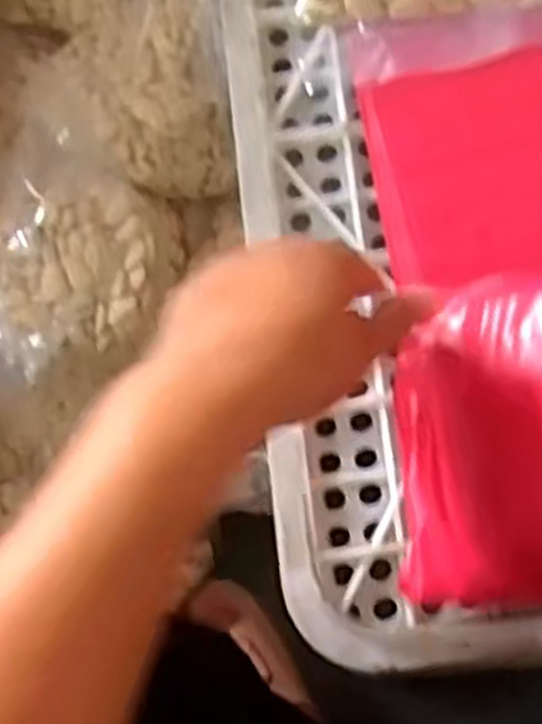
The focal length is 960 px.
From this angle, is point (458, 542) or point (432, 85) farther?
point (432, 85)

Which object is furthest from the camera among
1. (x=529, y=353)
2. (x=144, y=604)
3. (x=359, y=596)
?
(x=359, y=596)

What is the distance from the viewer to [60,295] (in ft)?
2.10

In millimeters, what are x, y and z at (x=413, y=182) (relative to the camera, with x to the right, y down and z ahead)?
(78, -97, 528)

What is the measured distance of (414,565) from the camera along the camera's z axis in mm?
446

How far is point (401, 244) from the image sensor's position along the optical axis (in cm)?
52.5

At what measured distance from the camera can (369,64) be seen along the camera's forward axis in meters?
0.55

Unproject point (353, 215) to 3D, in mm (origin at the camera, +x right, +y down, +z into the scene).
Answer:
(47, -81, 545)

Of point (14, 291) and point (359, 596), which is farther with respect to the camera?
point (14, 291)

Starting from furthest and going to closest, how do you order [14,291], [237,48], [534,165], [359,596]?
[14,291]
[237,48]
[534,165]
[359,596]

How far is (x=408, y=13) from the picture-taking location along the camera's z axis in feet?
1.80

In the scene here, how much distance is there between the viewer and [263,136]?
57.0 cm

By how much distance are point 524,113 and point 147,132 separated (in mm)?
251

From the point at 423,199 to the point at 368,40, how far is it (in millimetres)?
96

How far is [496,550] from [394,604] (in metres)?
0.08

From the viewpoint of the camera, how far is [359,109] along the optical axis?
55.6 cm

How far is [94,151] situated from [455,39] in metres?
0.25

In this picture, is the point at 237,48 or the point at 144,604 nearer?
the point at 144,604

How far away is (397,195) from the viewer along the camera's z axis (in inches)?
20.92

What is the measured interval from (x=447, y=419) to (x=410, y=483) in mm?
36

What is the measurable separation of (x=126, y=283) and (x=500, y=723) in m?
0.44

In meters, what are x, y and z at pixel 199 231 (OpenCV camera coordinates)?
(-0.049, -0.091, 0.703)

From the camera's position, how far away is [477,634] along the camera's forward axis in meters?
0.46
